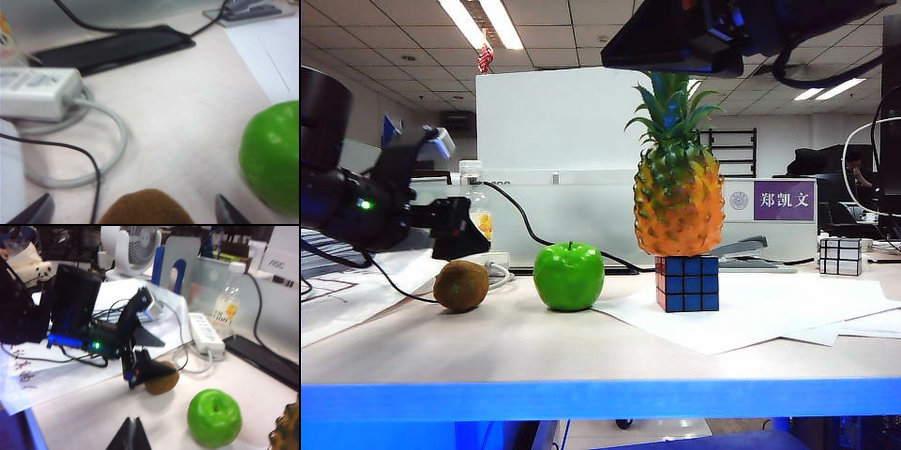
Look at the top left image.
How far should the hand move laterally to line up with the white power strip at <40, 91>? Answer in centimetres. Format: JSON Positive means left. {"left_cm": 10.1}
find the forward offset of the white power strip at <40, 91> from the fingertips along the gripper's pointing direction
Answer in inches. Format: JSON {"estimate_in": 4.9}
